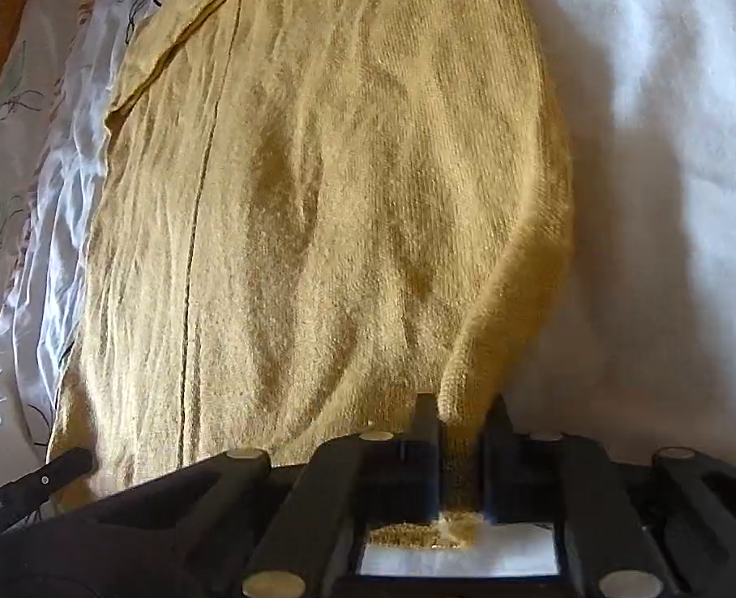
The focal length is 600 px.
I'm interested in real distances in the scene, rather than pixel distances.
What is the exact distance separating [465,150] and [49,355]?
429 mm

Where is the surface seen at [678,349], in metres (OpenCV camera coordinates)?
(0.063, 0.011, 0.112)

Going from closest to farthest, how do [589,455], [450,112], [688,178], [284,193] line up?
[589,455]
[688,178]
[450,112]
[284,193]

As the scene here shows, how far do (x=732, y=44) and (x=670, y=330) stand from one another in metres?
0.068

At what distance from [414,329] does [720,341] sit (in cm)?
8.3

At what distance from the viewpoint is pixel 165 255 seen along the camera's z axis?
306 millimetres

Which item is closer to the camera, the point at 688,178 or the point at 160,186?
the point at 688,178

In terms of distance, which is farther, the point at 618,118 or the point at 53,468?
the point at 53,468

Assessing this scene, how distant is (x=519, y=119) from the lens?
149 millimetres

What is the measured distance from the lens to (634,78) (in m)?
0.130

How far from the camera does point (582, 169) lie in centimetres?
13.7

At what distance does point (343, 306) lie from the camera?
18.7 cm

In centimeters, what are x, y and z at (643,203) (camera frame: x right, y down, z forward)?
(6.1, -2.1, 12.4)

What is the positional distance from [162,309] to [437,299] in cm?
18.1

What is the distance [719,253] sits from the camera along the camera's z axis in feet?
0.354

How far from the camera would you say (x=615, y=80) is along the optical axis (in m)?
0.134

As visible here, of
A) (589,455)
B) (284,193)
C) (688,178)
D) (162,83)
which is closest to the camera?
(589,455)

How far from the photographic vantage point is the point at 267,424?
199mm

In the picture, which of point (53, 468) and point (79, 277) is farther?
point (79, 277)

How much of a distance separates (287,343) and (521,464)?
4.83 inches

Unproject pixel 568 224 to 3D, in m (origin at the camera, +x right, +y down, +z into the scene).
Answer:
(0.044, -0.016, 0.127)

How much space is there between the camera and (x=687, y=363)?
109 mm

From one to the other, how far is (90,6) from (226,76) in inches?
28.34
